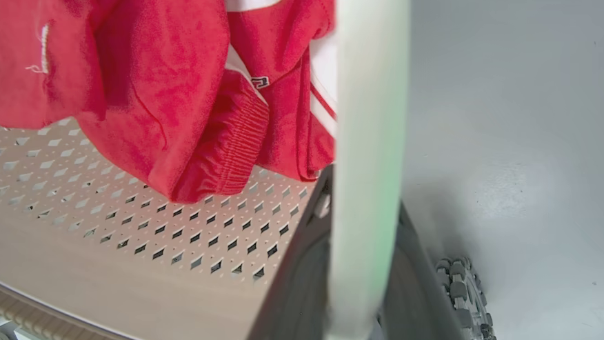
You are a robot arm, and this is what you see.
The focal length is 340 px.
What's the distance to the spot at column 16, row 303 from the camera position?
approximately 183 mm
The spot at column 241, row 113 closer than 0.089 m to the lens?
no
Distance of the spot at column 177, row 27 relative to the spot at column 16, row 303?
approximately 161 mm
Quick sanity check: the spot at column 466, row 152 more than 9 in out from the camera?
yes
